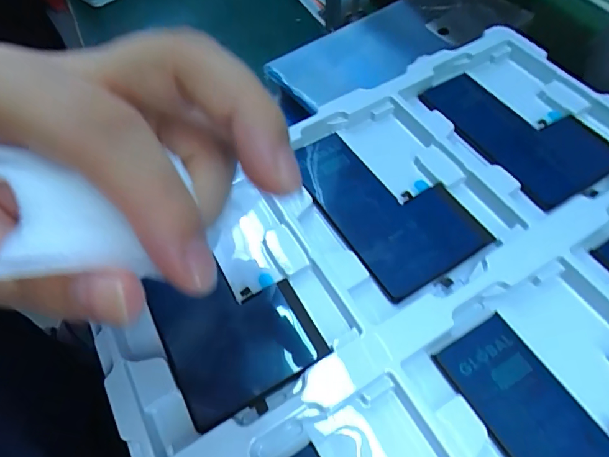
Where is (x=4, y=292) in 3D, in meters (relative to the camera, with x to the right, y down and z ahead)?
(-0.072, 0.015, 0.095)

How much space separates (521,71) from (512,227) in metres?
0.134

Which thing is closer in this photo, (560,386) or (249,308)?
(560,386)

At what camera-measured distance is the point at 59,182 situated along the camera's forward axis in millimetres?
92

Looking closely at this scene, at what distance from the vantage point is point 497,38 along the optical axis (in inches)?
10.86

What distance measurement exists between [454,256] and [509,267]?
0.025 meters

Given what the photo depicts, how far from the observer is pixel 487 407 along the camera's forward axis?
0.165 m

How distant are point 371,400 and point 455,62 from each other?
0.225 meters

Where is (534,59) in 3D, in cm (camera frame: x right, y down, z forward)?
(15.6, -11.5, 26.8)

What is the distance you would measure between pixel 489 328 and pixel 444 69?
174mm

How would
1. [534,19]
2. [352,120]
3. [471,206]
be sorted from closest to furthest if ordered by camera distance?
[471,206]
[352,120]
[534,19]

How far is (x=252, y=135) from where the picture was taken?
0.092 meters

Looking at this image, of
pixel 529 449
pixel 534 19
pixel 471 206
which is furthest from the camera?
pixel 534 19

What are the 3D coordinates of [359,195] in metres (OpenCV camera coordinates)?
(0.031, -0.018, 0.220)

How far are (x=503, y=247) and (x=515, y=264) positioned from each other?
0.034ft

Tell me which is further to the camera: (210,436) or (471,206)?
(471,206)

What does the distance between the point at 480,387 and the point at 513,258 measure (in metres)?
0.063

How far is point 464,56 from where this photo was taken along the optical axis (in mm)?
272

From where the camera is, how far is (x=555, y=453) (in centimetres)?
15.6

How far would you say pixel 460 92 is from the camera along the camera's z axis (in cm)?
26.1

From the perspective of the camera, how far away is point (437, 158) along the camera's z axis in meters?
0.232

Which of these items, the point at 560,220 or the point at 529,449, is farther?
the point at 560,220

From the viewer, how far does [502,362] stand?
0.568 feet
